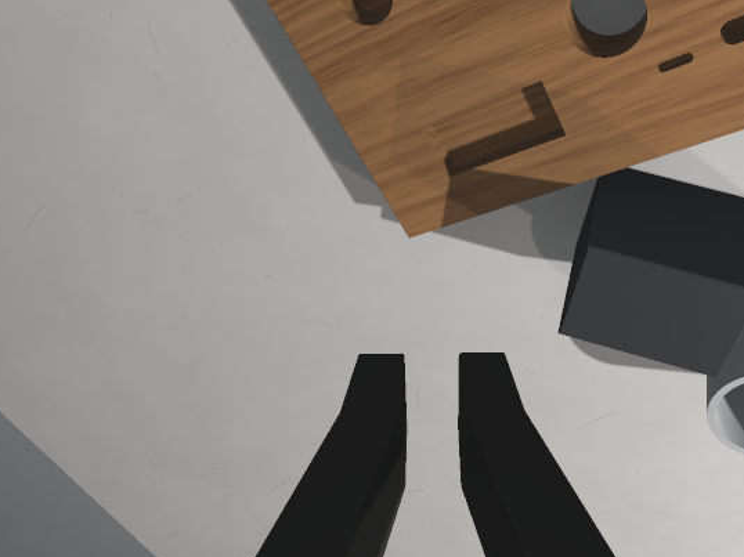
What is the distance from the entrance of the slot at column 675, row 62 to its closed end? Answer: Around 0.004 m.
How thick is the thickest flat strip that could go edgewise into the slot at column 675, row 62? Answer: Around 0.004 m.
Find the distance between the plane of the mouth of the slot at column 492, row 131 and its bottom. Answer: Around 0.011 m.
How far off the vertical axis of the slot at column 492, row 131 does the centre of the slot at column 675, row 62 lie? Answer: Around 0.079 m.
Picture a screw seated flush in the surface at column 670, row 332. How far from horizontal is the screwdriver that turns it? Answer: Around 90 deg.
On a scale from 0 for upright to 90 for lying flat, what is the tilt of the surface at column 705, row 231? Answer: Around 0 deg.
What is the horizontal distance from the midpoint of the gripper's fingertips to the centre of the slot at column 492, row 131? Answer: Around 0.054 m.
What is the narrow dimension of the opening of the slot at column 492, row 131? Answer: Around 0.026 m.
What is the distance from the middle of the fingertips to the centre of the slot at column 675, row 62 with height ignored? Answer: Around 0.045 m.
